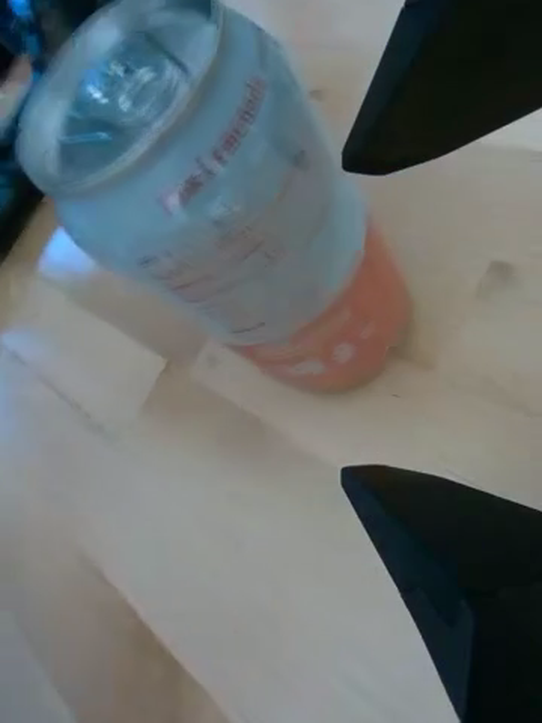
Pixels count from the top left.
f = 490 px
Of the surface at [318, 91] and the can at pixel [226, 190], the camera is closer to the can at pixel [226, 190].
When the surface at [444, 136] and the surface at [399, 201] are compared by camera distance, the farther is the surface at [399, 201].
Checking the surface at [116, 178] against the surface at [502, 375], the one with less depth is the surface at [116, 178].
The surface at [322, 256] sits 0.125 m from the camera.
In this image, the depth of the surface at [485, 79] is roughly 0.076 m.
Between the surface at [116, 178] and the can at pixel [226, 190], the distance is 0.021 m.
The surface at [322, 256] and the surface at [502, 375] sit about 0.080 m from each other.
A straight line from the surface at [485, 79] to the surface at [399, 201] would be 0.131 m long.
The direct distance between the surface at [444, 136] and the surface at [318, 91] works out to 0.186 m.
